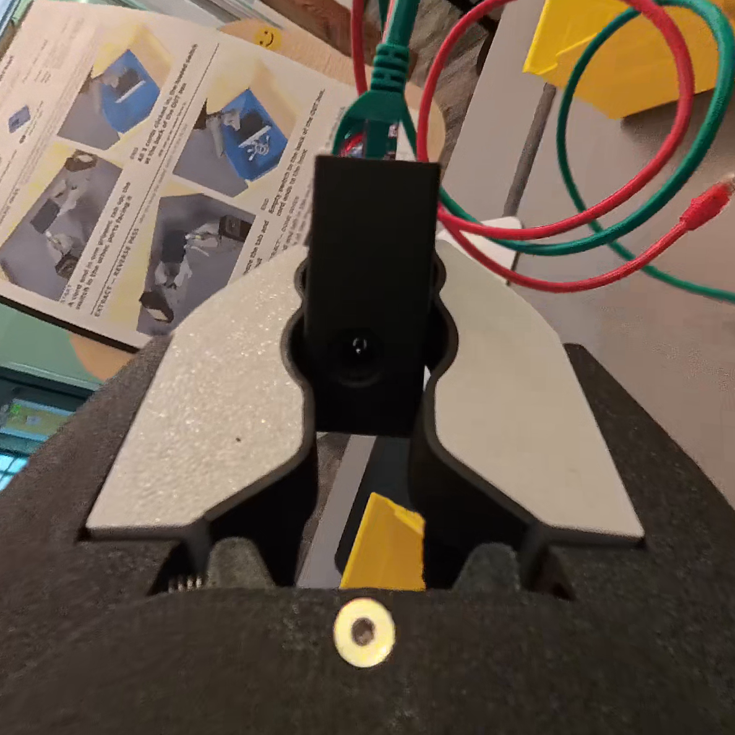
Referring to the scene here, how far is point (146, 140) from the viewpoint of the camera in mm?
405

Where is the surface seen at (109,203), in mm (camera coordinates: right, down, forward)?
(-218, -140, 405)

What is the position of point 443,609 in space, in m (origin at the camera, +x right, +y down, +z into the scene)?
(0.008, 0.024, 0.056)

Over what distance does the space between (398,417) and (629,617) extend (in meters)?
0.049

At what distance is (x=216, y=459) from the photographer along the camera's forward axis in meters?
0.074

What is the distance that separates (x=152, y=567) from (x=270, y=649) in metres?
0.019

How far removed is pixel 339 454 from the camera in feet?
7.267

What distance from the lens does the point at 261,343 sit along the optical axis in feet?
0.304

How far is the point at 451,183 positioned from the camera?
2.112 ft

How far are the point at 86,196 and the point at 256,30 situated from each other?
211mm

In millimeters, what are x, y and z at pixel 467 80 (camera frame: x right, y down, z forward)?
(491, -1408, 2228)

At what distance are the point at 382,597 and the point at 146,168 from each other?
44.2 cm

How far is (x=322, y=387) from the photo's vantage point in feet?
0.319

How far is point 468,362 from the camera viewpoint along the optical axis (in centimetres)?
8.9

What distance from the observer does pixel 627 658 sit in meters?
0.053

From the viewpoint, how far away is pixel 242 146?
410mm
